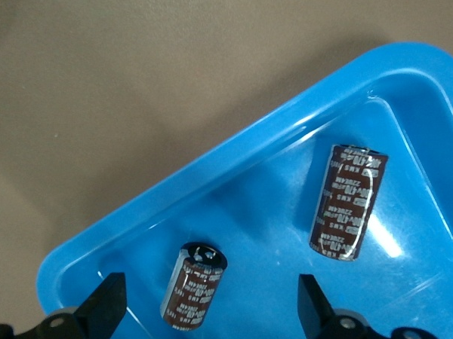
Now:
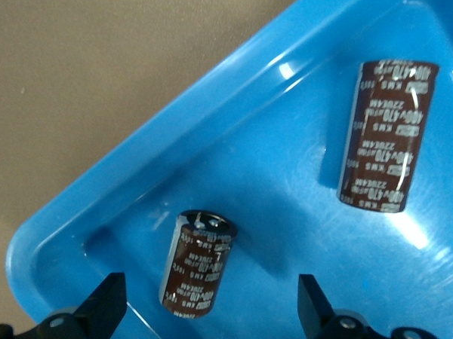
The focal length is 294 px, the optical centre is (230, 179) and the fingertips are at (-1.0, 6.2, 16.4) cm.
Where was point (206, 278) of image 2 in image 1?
[200, 301]
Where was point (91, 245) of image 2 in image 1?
[104, 265]
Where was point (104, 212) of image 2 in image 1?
[120, 240]
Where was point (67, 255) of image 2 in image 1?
[86, 275]
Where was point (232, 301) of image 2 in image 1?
[219, 316]
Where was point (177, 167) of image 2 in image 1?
[185, 207]
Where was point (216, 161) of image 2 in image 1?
[217, 204]
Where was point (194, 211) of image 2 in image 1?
[194, 243]
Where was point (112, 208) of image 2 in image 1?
[127, 237]
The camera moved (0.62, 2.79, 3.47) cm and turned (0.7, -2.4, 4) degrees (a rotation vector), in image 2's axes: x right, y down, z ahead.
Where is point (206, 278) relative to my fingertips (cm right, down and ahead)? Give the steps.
Match in image 1: (200, 301)
Lens distortion: small
With the camera's turn undone = (200, 301) rotated by (-0.7, 2.4, -4) degrees = (221, 306)
Disparity in y = 306 − 278 = 28 px
Pixels from centre = 306 − 179 = 127 px
Depth = (focal length × move down − pixels from centre × move ahead) ÷ disparity = (294 × 2.79 − 127 × 3.47) ÷ 28 = (820.26 − 440.69) ÷ 28 = 379.57 ÷ 28 = 13.6 cm
Right of the camera = (x − centre x) × depth ÷ focal length = (206 − 230) × 13.6 ÷ 294 = -1.1 cm
Down from the camera = (y − centre y) × depth ÷ focal length = (278 − 179) × 13.6 ÷ 294 = 4.6 cm
From the fingertips = (right, down, depth) − fingertips = (-1.1, 4.6, 13.6) − (-1.0, 6.2, 16.4) = (-0.1, -1.6, -2.8) cm
Between the fingers? no
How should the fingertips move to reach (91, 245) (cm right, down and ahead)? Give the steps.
Match in image 1: (104, 265)
Lens distortion: small
With the camera's turn undone = (104, 265) rotated by (-0.7, 2.4, -4) degrees = (124, 276)
Disparity in x = 124 − 91 = 33 px
Pixels from centre = 124 − 230 = -106 px
Depth = (focal length × move right − pixels from centre × move ahead) ÷ disparity = (294 × 0.62 − (-106) × 3.47) ÷ 33 = (182.28 − (-367.82)) ÷ 33 = 550.1 ÷ 33 = 16.7 cm
Right of the camera = (x − centre x) × depth ÷ focal length = (91 − 230) × 16.7 ÷ 294 = -7.9 cm
Down from the camera = (y − centre y) × depth ÷ focal length = (245 − 179) × 16.7 ÷ 294 = 3.7 cm
From the fingertips = (right, down, depth) − fingertips = (-7.9, 3.7, 16.7) − (-1.0, 6.2, 16.4) = (-6.9, -2.5, 0.3) cm
Between the fingers? no
